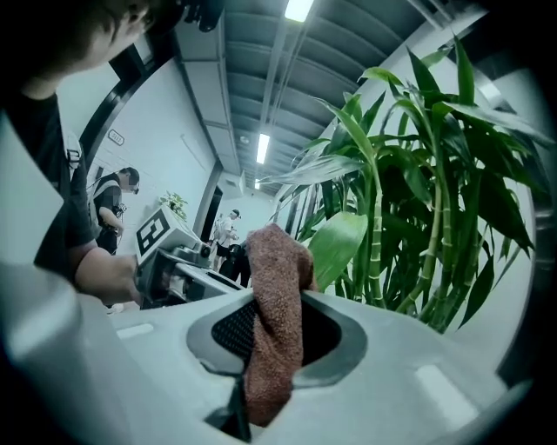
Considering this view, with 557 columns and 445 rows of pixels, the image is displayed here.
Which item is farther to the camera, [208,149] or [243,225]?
[243,225]

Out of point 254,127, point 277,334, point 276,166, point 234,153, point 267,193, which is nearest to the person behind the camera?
point 277,334

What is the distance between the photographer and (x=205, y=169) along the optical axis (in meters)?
3.468

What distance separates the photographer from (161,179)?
1888 mm

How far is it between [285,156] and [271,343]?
369.2 centimetres

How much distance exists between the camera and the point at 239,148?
3262 millimetres

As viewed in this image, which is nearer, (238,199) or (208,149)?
(208,149)

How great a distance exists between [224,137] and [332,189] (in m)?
3.108

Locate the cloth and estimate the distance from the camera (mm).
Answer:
[276,288], 74 mm

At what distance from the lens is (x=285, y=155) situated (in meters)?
3.179

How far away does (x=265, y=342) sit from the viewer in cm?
6.8

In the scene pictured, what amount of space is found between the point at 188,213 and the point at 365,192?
4.111 m

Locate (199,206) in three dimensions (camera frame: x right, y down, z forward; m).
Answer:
(-2.594, -0.559, 3.862)

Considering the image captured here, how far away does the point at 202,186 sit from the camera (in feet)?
11.844

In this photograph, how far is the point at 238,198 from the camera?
4629 mm

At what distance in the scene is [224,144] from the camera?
2.717 m

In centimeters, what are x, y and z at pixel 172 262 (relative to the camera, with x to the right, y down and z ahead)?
(-11.2, 4.1, 11.2)

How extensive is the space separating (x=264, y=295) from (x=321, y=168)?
0.689 feet
